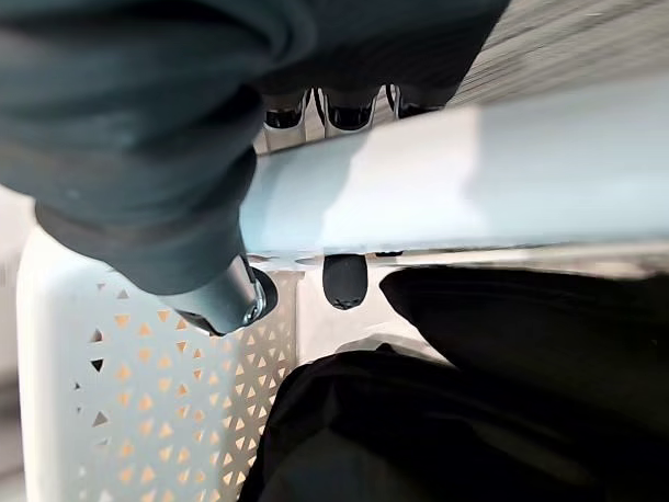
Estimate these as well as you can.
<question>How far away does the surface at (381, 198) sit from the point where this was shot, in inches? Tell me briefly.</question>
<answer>The z-distance from the camera to the surface at (381, 198) is 3.2 in.</answer>
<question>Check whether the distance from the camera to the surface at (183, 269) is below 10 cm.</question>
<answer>yes</answer>
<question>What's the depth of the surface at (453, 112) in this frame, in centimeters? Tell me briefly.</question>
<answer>From the viewpoint of this photo, the surface at (453, 112) is 7.4 cm away.</answer>
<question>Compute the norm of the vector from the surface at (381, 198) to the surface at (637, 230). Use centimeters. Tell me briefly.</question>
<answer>Measured in 3D, the distance from the surface at (381, 198) to the surface at (637, 230) is 5.4 cm.</answer>
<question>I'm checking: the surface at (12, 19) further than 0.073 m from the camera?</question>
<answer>no</answer>
